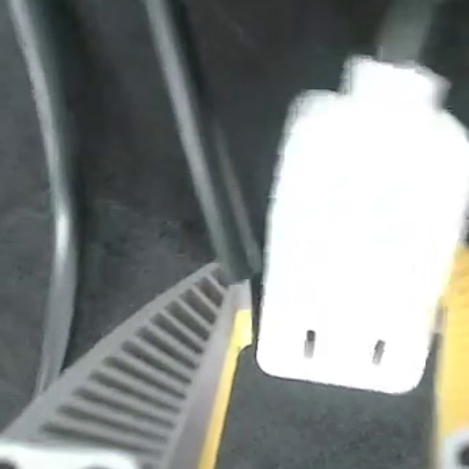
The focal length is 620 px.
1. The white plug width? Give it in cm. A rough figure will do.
3
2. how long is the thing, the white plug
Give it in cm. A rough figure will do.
5
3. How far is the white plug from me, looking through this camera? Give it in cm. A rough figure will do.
9
